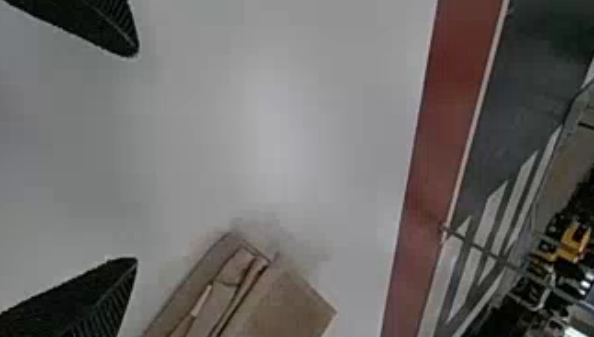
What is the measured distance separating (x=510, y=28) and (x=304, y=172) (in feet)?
9.76

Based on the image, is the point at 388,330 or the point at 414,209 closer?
the point at 414,209

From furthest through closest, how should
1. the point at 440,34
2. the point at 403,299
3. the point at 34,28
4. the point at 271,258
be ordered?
1. the point at 403,299
2. the point at 440,34
3. the point at 271,258
4. the point at 34,28

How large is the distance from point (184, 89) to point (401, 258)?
3084mm

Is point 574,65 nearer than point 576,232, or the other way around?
point 574,65

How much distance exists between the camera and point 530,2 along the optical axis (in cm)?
286.9

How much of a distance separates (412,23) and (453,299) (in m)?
5.01

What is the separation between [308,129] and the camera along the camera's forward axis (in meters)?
0.38

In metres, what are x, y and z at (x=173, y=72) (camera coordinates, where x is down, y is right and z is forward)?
(-0.064, -0.082, 0.262)

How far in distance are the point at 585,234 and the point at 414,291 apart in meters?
5.42

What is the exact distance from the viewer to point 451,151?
116.28 inches

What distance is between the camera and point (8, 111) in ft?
0.68

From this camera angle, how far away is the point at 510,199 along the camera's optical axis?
16.062 feet

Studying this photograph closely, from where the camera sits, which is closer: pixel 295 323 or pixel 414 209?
pixel 295 323

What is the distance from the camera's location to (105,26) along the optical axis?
0.15m

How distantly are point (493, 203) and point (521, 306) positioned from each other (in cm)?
378.7

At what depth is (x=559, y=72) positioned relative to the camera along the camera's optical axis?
13.956ft

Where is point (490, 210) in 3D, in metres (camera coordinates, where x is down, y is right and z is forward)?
(0.467, 2.136, 4.407)

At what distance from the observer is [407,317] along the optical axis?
150.84 inches

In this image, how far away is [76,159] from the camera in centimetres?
24.1

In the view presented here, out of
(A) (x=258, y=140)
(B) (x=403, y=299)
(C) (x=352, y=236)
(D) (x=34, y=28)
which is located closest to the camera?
(D) (x=34, y=28)

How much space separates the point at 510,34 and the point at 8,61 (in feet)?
10.64

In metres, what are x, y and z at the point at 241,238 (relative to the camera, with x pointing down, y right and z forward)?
(0.064, -0.051, 0.368)
